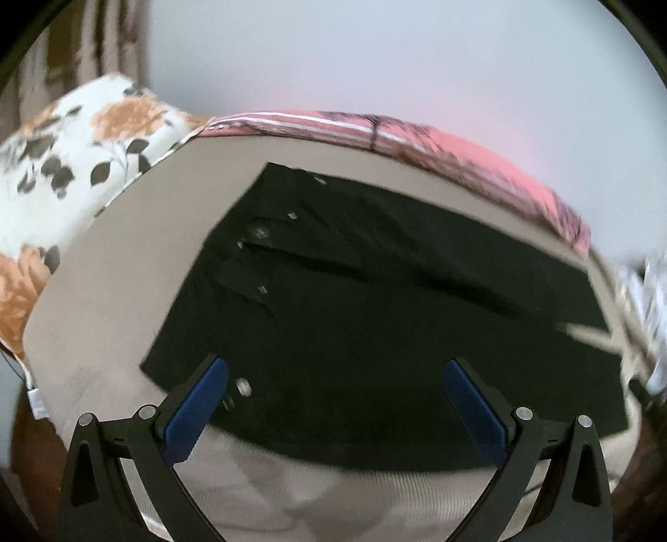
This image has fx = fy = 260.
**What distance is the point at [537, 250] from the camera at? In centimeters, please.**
Approximately 40.2 centimetres.

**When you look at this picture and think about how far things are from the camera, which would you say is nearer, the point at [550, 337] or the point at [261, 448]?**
The point at [261, 448].

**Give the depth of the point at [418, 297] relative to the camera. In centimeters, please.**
Approximately 26.6 centimetres.

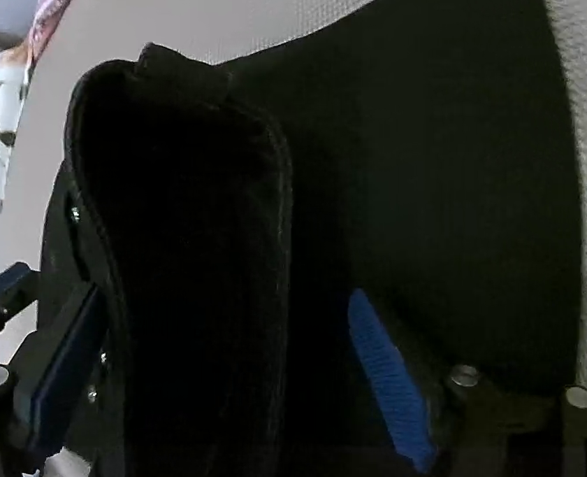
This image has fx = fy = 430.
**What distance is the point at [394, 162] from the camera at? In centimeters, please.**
Approximately 12.8 centimetres.

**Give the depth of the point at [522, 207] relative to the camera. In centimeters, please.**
Approximately 10.3 centimetres.

